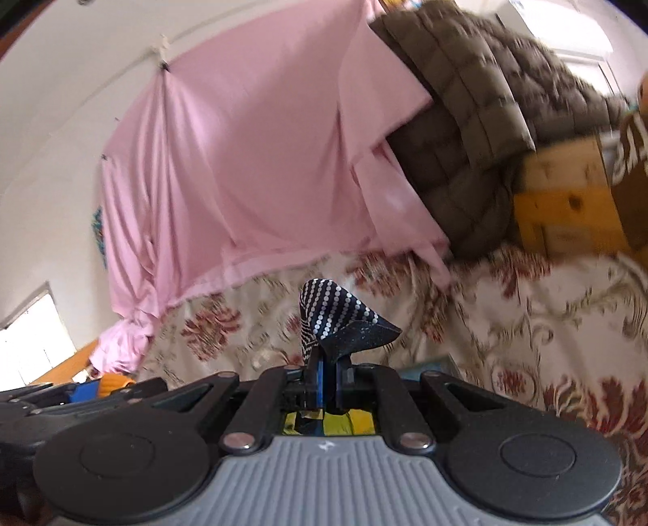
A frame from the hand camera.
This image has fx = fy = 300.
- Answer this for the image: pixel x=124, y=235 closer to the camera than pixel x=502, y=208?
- nope
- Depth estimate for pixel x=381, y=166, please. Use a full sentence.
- From where the picture was taken, pixel x=381, y=166 is about 24.1 inches away.
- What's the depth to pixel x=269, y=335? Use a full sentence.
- Along the camera's viewing axis, pixel x=269, y=335 is 21.1 inches out.
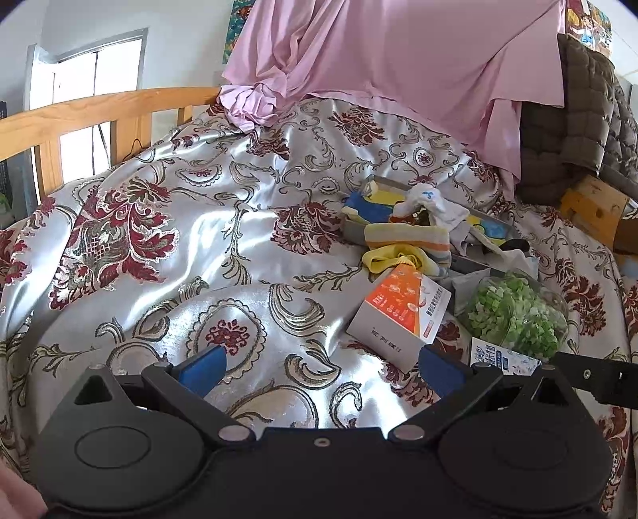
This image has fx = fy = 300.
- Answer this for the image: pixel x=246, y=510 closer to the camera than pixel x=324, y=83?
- yep
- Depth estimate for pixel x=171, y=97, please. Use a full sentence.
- From where the picture was taken, pixel x=171, y=97 is about 21.5 inches away.
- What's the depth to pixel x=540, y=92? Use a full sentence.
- Along the camera's viewing axis, pixel x=540, y=92 is 23.7 inches out.
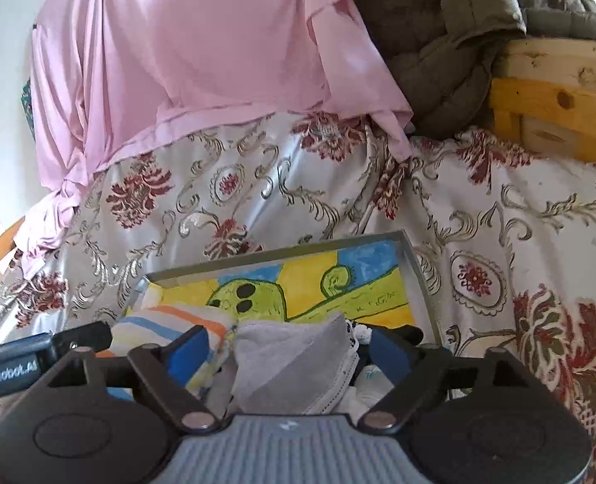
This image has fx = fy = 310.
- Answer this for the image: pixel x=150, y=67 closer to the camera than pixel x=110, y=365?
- nope
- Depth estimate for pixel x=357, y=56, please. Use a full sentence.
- From where the picture was taken, pixel x=357, y=56 is about 19.1 inches away.
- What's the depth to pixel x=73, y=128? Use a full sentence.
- Along the camera's viewing axis, pixel x=73, y=128 is 30.6 inches out.
